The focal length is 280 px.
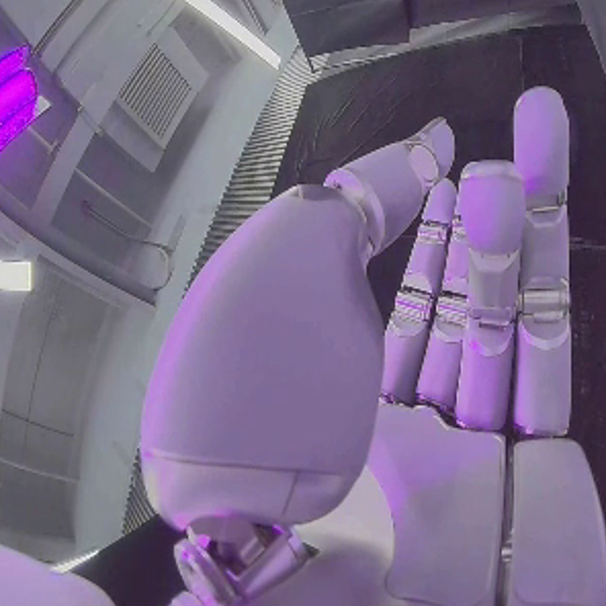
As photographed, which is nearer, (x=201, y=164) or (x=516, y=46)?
(x=516, y=46)

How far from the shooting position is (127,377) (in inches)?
57.98

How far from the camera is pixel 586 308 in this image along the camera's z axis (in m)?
0.459

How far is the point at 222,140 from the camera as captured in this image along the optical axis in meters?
1.638

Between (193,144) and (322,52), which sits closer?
(322,52)

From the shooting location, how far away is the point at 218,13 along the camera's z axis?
118.9cm

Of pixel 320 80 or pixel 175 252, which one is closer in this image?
pixel 320 80

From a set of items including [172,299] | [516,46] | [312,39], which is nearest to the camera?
[516,46]

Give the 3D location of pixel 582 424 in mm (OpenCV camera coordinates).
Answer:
(625, 271, 418)

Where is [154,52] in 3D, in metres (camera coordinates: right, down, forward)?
(-1.067, -1.250, 1.421)

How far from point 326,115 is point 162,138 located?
122.3 centimetres

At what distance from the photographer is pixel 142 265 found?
164.9 centimetres

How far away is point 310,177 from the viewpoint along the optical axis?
1025 millimetres

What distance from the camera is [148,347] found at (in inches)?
55.86

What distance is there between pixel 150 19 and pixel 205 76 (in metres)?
0.585

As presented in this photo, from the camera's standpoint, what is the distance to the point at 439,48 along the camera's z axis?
84.6 cm

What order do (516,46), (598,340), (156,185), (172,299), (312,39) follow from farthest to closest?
1. (156,185)
2. (172,299)
3. (312,39)
4. (516,46)
5. (598,340)

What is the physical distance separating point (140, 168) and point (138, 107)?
320mm

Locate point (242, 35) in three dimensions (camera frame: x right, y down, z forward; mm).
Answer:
(-431, -1258, 1352)

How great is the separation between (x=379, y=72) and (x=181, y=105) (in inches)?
56.02

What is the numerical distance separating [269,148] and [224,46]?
123.9cm

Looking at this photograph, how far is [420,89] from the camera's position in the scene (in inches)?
33.28

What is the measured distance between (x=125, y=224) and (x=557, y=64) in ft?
7.622
